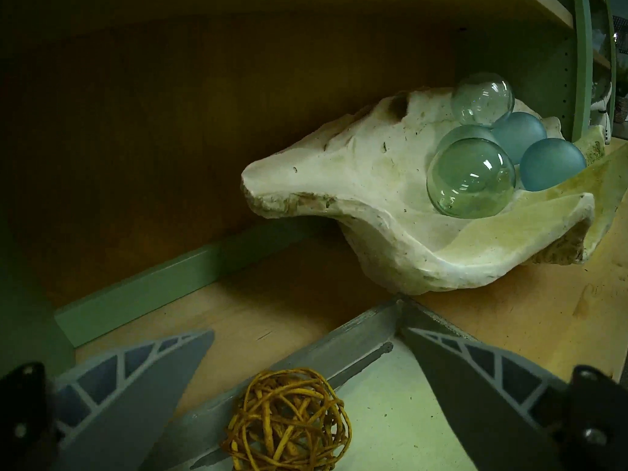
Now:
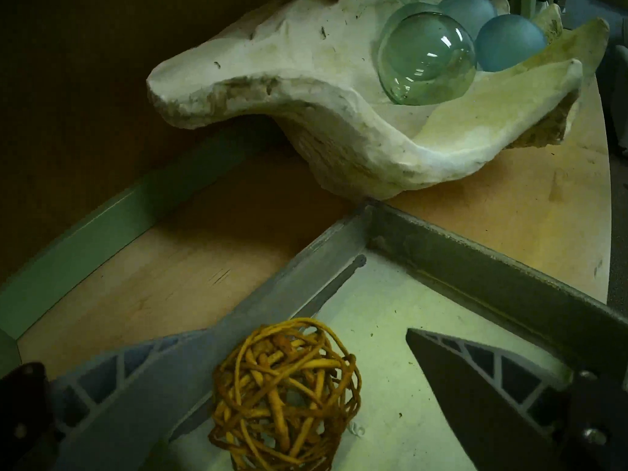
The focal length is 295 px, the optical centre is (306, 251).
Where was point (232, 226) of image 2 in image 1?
[282, 295]
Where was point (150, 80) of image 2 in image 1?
[244, 175]
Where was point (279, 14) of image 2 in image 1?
[349, 130]
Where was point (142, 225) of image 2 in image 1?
[209, 277]
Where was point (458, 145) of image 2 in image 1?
[476, 260]
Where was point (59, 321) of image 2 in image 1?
[120, 343]
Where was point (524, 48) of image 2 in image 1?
[564, 170]
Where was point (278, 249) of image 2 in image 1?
[320, 324]
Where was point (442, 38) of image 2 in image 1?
[484, 161]
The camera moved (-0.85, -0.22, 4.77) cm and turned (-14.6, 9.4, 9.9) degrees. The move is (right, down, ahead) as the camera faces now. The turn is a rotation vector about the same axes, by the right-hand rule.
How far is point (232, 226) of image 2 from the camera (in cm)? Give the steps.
Match in image 1: (282, 295)
Lens distortion: small
With the camera's turn undone = (282, 295) rotated by (14.6, -9.4, -9.9) degrees = (234, 228)
Disparity in x = 234 - 232 = 2 px, too small to triangulate
Depth ≈ 32.5 cm
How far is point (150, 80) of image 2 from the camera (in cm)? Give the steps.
Match in image 1: (244, 175)
Lens distortion: too large to triangulate
Depth ≈ 18.0 cm
